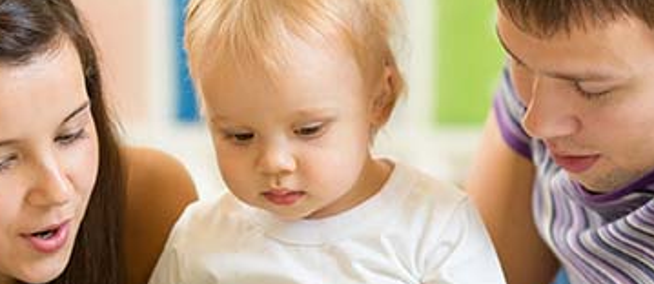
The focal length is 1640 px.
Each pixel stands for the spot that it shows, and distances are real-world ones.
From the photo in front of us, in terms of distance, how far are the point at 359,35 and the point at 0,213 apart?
1.10 ft

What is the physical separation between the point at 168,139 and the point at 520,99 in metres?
1.09

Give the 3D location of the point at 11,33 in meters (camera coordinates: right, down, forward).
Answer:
(-0.26, -0.09, 1.34)

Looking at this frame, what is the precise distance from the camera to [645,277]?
4.81 feet

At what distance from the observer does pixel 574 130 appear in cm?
134

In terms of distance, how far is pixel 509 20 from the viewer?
4.39ft

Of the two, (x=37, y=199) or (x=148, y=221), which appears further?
(x=148, y=221)

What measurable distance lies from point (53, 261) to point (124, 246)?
0.21 meters

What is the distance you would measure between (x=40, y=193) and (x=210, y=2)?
0.22m

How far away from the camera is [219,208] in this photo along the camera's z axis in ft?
4.92

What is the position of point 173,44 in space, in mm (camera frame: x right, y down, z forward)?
(-241, -153, 2582)

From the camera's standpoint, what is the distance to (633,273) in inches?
58.3

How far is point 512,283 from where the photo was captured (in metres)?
1.71

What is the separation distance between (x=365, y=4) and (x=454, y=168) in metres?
1.16

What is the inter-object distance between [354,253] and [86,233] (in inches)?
10.2

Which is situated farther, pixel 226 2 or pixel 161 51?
pixel 161 51

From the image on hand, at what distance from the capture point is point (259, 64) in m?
1.34

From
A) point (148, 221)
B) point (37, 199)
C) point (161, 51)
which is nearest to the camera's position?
point (37, 199)

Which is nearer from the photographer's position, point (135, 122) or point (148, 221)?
point (148, 221)

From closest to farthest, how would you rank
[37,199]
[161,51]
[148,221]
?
1. [37,199]
2. [148,221]
3. [161,51]

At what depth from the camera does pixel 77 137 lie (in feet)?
4.55

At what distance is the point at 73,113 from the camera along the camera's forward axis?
54.0 inches

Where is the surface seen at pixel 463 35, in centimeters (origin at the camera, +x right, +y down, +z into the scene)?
(20, -16, 246)
